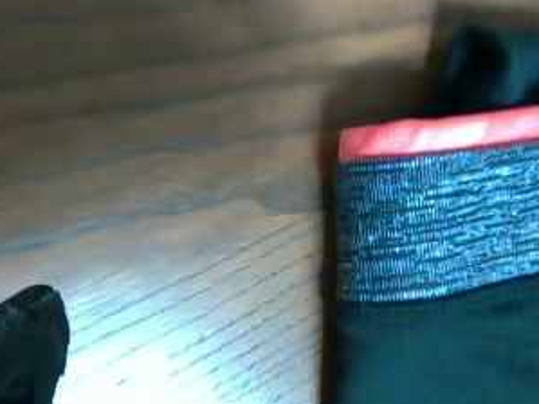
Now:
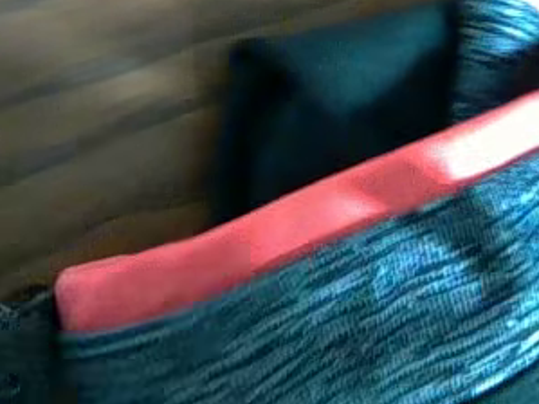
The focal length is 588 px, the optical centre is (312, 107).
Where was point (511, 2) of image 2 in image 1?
out of view
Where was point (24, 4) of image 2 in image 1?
out of view
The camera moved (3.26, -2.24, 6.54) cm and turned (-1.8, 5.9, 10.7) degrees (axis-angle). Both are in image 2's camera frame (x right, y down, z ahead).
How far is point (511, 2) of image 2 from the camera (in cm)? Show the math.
Same point in image 1: out of view, so can't triangulate
Estimated depth ~ 14.8 cm
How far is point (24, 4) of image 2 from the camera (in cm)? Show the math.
Same point in image 1: out of view, so can't triangulate
Estimated depth ~ 10.3 cm
